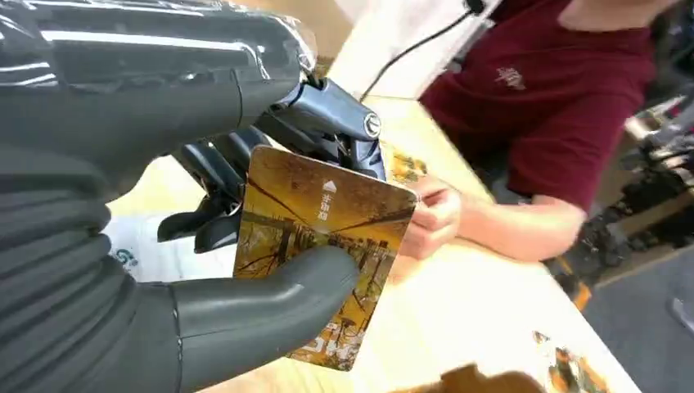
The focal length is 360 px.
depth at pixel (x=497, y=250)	18.7 in
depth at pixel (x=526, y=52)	23.4 in
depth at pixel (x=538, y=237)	18.4 in
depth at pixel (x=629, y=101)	20.2 in
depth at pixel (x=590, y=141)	19.9 in
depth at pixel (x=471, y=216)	17.2 in
